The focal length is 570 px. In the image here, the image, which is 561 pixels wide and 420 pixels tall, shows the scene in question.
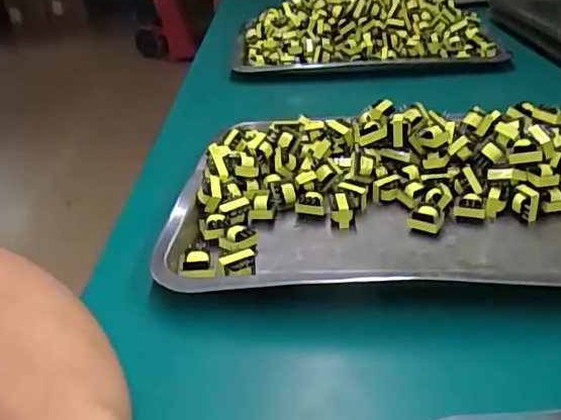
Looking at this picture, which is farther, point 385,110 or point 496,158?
point 385,110

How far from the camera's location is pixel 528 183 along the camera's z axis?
45.2cm

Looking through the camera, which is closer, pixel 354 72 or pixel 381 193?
pixel 381 193

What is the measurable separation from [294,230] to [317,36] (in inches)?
17.39

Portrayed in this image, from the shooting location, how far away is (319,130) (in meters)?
0.56

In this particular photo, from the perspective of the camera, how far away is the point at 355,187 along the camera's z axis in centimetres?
48.8

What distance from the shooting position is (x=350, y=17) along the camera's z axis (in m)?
0.83

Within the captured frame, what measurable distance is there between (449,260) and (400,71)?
1.415 feet

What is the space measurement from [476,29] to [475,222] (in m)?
0.47

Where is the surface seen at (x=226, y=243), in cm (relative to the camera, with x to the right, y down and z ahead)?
(-3.9, 2.5, 43.5)

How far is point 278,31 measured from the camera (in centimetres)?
83.9

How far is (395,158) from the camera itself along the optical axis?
0.52m

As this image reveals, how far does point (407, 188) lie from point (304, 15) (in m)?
0.46

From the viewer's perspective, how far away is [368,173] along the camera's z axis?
1.608 ft

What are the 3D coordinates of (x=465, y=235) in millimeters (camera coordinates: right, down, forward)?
(149, 20, 448)

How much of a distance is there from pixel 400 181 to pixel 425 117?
0.07 metres

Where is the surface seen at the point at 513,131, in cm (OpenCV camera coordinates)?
(19.8, -6.6, 47.2)

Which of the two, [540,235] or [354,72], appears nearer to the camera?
[540,235]

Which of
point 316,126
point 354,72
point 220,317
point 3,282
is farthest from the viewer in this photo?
point 354,72

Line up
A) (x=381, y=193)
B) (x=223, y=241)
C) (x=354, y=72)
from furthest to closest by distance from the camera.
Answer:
(x=354, y=72)
(x=381, y=193)
(x=223, y=241)

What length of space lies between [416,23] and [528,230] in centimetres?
46.1

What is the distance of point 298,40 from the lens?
2.709 ft

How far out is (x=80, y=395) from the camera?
25.3 centimetres
